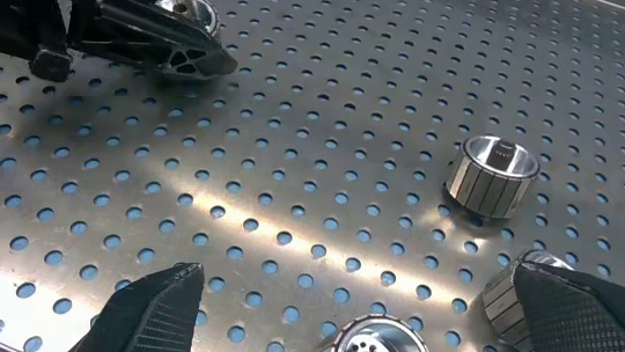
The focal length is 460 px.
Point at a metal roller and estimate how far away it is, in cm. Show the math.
Pixel: (493, 173)
Edges: (456, 161), (527, 191)
Apparent size = √((527 − 456)² + (191 − 161)²) = 77 px
Actual size ≈ 3.3 cm
Distance from the camera = focal length × actual size / apparent size = 460 × 3.3 / 77 = 19.7 cm
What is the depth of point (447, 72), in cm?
28.6
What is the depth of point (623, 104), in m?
0.298
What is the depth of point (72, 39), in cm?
19.0
